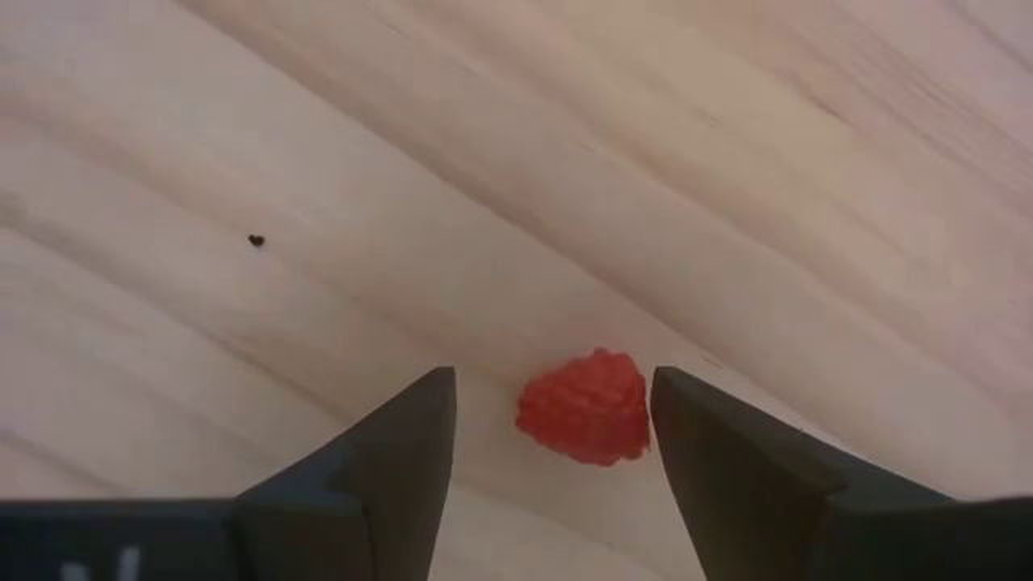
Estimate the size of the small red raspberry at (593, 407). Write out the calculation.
Actual size ~ 2.7 cm
Endpoints: (518, 415), (645, 403)
Size in pixels = sqrt((645 - 518)**2 + (415 - 403)**2) = 128 px
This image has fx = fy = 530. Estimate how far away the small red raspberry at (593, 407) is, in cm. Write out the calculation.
Distance = focal length * actual size / size in pixels = 530 * 2.7 / 128 = 11.2 cm
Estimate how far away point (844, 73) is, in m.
0.123
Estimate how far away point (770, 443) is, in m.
0.071
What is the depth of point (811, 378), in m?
0.127
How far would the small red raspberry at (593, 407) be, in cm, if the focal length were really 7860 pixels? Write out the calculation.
Distance = focal length * actual size / size in pixels = 7860 * 2.7 / 128 = 165.8 cm
